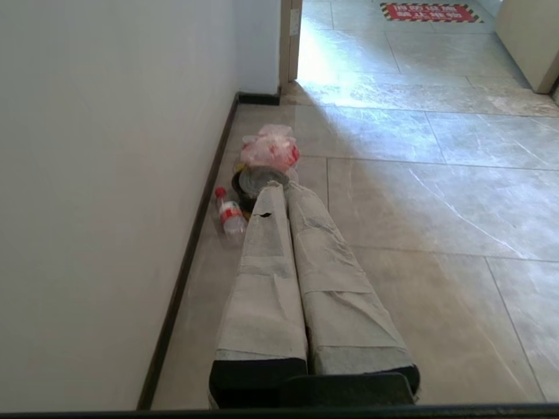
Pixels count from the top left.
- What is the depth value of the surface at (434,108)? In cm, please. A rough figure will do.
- about 162 cm
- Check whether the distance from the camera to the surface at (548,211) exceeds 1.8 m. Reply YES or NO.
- NO
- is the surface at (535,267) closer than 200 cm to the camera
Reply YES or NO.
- YES
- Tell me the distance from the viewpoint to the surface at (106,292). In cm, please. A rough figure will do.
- about 53 cm
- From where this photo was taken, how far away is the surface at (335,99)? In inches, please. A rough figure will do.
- about 65 in
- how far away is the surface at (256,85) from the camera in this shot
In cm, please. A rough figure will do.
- about 156 cm
